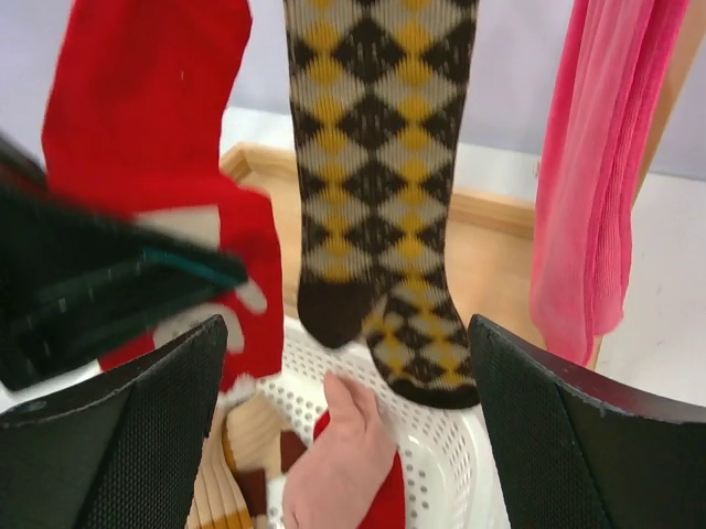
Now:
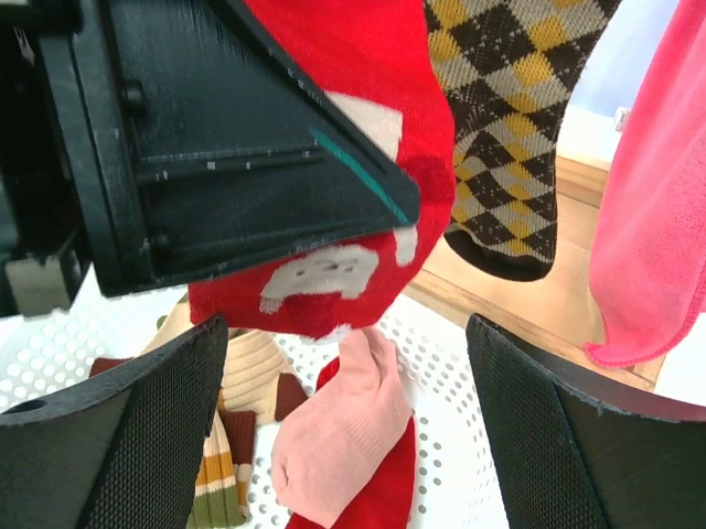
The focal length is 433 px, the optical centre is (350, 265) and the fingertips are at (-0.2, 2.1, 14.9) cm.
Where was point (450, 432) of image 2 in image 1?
[430, 461]
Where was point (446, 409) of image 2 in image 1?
[424, 441]
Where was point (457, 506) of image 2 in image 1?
[444, 526]
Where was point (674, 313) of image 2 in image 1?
[580, 338]
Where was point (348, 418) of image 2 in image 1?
[342, 462]
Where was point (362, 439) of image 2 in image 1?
[356, 478]
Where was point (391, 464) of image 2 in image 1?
[383, 497]
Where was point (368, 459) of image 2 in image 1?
[364, 495]
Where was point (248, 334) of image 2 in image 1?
[250, 400]
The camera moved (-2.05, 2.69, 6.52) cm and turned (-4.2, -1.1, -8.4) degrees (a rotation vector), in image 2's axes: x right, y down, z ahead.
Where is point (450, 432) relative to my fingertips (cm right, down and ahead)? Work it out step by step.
Match in image 1: (430, 461)
Lens distortion: small
With the camera's turn undone = (430, 461) rotated by (4.2, 1.1, 8.4) degrees = (410, 434)
Disparity in x = 410 − 450 = -40 px
Pixels from centre = 410 − 350 = 60 px
Depth = (focal length × move right − pixels from centre × move ahead) / disparity = (433 × (-2.05) − 60 × 6.52) / (-40) = (-887.65 − 391.2) / (-40) = -1278.85 / (-40) = 32.0 cm
Right of the camera ≈ 7.4 cm
Down from the camera ≈ 12.5 cm
From the fingertips = (right, down, depth) − fingertips = (7.4, 12.5, 32.0) − (-0.2, 2.1, 14.9) = (7.6, 10.4, 17.1) cm
Between the fingers? no
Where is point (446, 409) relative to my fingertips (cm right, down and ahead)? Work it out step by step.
Match in image 1: (424, 441)
Lens distortion: small
With the camera's turn undone = (424, 441) rotated by (4.2, 1.1, 8.4) degrees = (407, 415)
Disparity in x = 407 − 446 = -39 px
Pixels from centre = 407 − 350 = 57 px
Depth = (focal length × move right − pixels from centre × move ahead) / disparity = (433 × (-2.05) − 57 × 6.52) / (-39) = (-887.65 − 371.64) / (-39) = -1259.29 / (-39) = 32.3 cm
Right of the camera = (x − centre x) × depth / focal length = (446 − 350) × 32.3 / 433 = 7.2 cm
Down from the camera = (y − centre y) × depth / focal length = (409 − 265) × 32.3 / 433 = 10.7 cm
From the fingertips = (right, down, depth) − fingertips = (7.2, 10.7, 32.3) − (-0.2, 2.1, 14.9) = (7.4, 8.6, 17.4) cm
Between the fingers? no
